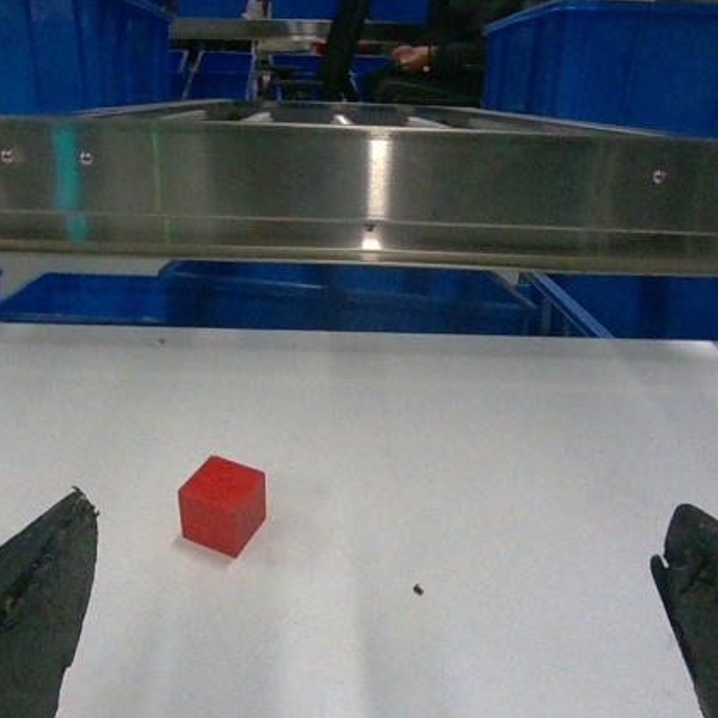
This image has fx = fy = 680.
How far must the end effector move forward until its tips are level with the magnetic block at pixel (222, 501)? Approx. 0.20 meters
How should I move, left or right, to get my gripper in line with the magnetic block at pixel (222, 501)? Left
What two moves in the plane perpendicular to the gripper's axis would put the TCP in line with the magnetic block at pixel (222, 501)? Left 0.06 meters and down 0.17 meters
